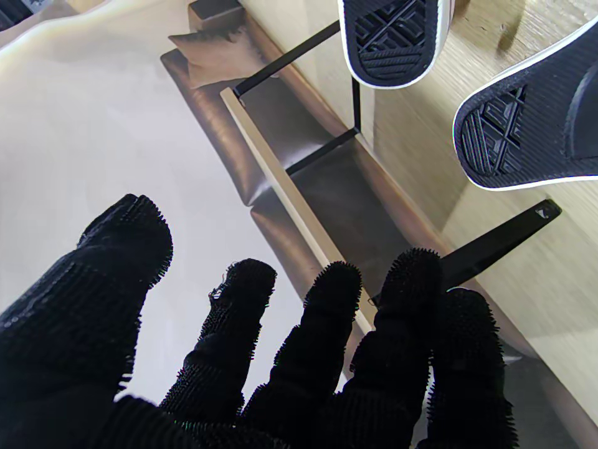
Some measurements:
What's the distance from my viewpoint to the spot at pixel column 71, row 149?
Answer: The depth is 61.6 cm.
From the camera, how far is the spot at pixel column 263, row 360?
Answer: It's roughly 50.2 cm from the lens.
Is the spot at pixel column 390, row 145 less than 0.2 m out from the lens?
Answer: No.
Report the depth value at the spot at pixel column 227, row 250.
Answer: About 56.6 cm.
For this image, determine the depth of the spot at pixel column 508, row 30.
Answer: 22.6 cm or so.
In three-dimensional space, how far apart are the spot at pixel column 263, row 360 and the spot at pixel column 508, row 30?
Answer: I get 46.0 cm.
